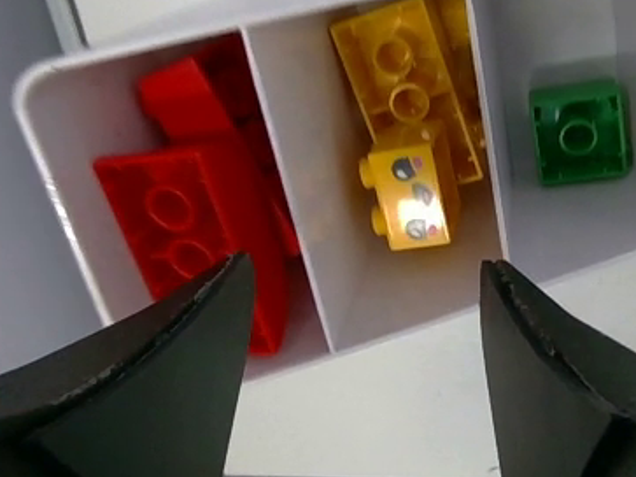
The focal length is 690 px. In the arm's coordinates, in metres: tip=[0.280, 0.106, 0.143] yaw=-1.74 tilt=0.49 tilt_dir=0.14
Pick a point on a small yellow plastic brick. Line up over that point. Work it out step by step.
Small yellow plastic brick: pixel (407, 167)
Spot straight below the gripper: (406, 167)
Error right in the image ≈ 0.001 m
Error up in the image ≈ 0.000 m
Image right, in the arm's axes = (cos(yaw), sin(yaw)) = (cos(-1.74), sin(-1.74)) = (-0.168, -0.986)
Image up, in the arm's axes = (-sin(yaw), cos(yaw)) = (0.986, -0.168)
Move = error right × image right + error up × image up = 0.001 × (-0.168, -0.986) + 0.000 × (0.986, -0.168) = (0.000, -0.001) m
Goal = tip + move = (0.280, 0.106) + (0.000, -0.001) = (0.280, 0.105) m
Distance to move = √(0.000² + (-0.001)²) = 0.001 m
Lined up already (within 0.02 m)? 0.001 < 0.02, so yes
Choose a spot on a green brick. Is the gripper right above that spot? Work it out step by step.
Green brick: pixel (582, 139)
Spot straight below the gripper: (406, 167)
Error right in the image ≈ 0.057 m
Error up in the image ≈ -0.009 m, ignoring height (the point only appears above the landing spot because of the viewpoint)
Image right, in the arm's axes = (cos(yaw), sin(yaw)) = (cos(-1.74), sin(-1.74)) = (-0.168, -0.986)
Image up, in the arm's axes = (-sin(yaw), cos(yaw)) = (0.986, -0.168)
Move = error right × image right + error up × image up = 0.057 × (-0.168, -0.986) + (-0.009) × (0.986, -0.168) = (-0.018, -0.055) m
Goal = tip + move = (0.280, 0.106) + (-0.018, -0.055) = (0.262, 0.051) m
Distance to move = √((-0.018)² + (-0.055)²) = 0.058 m
Lined up (within 0.02 m)? 0.058 ≥ 0.02, so no
